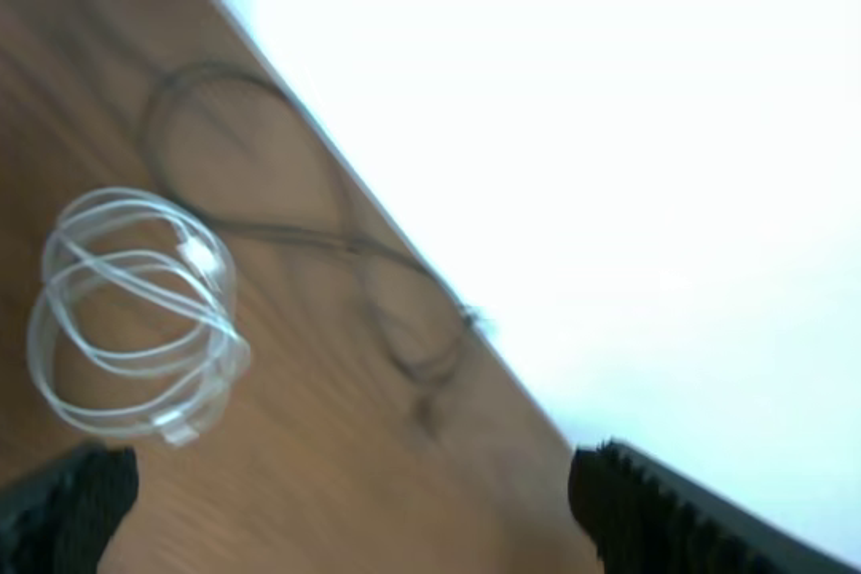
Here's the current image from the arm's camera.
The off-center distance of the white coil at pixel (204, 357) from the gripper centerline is 10.1 centimeters to the left.
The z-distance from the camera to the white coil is 34.9 centimeters.
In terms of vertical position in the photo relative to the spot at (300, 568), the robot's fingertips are further up.
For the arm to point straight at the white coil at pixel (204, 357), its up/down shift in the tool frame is 12.4 centimeters down.
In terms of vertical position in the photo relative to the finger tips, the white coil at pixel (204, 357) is further up.
